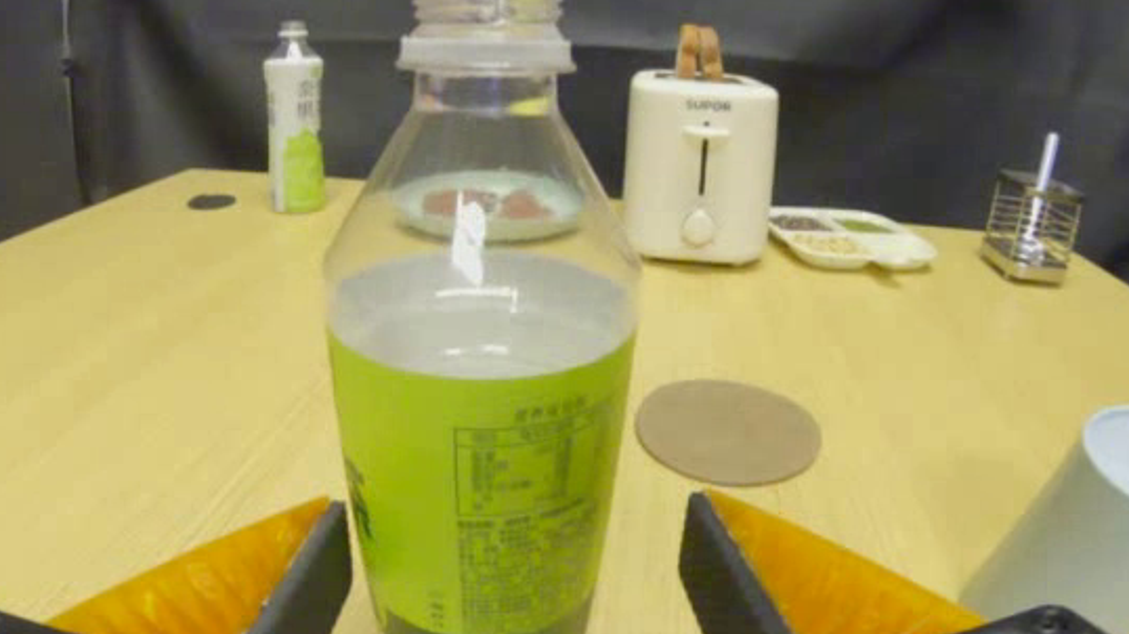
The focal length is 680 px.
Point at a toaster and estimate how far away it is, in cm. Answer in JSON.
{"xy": [699, 162], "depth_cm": 48.6}
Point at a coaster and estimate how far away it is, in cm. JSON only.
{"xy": [725, 431], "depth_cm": 28.9}
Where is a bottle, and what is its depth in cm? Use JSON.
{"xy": [481, 355], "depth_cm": 10.5}
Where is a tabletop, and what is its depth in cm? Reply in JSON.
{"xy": [51, 418], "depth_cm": 26.0}
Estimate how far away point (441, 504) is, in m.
0.112
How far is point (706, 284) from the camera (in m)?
0.477
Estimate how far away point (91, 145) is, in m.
0.829
